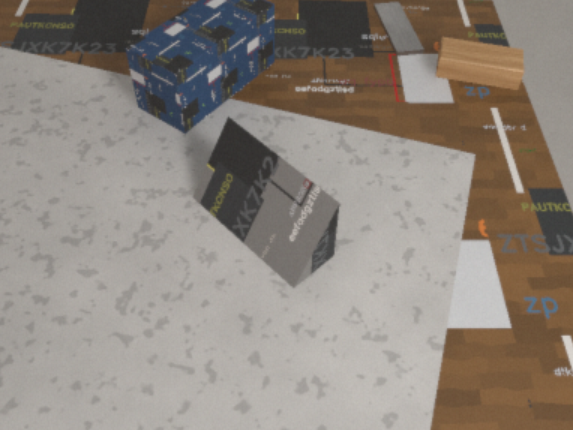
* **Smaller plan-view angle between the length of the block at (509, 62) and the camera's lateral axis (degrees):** 13
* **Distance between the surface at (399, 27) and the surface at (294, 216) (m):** 0.288
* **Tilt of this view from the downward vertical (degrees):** 39
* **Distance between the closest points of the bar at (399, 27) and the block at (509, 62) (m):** 0.014
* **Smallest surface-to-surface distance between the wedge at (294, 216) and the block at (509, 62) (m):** 0.214
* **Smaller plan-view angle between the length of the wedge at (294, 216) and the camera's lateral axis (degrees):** 47
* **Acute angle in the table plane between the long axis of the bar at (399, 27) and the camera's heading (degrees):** 11
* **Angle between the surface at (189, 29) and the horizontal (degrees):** 0
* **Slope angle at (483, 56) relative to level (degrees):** 1
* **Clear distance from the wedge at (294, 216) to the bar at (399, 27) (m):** 0.212
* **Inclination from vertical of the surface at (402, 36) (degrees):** 90
